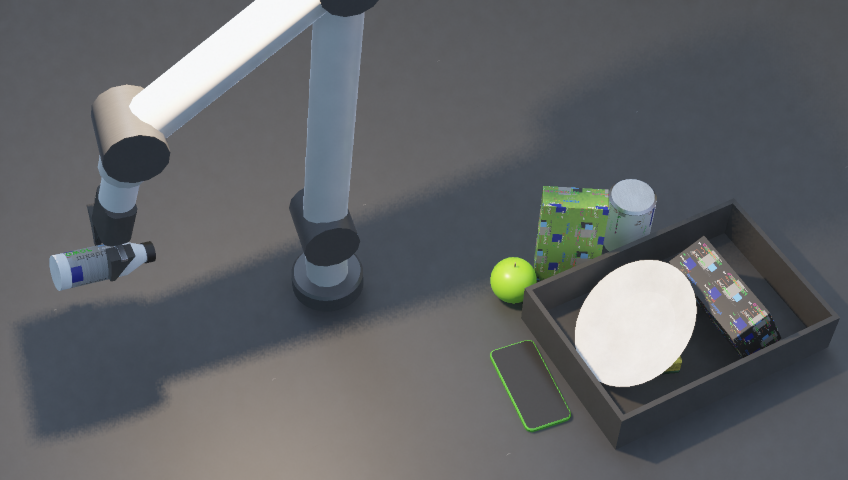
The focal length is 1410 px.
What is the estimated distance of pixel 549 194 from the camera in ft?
6.76

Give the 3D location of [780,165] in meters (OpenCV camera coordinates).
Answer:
(0.593, -0.124, 2.343)

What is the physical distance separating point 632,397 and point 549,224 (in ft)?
0.92

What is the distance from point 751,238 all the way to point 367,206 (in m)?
0.61

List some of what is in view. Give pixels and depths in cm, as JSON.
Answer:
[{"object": "box", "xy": [726, 299], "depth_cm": 202.9}]

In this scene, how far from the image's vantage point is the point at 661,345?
79.96 inches

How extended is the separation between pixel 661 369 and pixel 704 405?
0.10 metres

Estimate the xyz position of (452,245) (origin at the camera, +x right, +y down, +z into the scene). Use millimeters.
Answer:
(45, 9, 2224)

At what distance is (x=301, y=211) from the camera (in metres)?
2.04

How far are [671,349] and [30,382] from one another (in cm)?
92.7

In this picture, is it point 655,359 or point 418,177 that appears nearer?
point 655,359

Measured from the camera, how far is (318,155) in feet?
6.27

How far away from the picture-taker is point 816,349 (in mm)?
2094

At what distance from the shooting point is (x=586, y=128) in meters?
2.39

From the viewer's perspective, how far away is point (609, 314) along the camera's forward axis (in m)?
2.11

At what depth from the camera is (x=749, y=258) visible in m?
2.20

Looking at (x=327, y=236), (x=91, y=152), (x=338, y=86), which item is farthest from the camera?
(x=91, y=152)

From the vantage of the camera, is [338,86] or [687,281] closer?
[338,86]
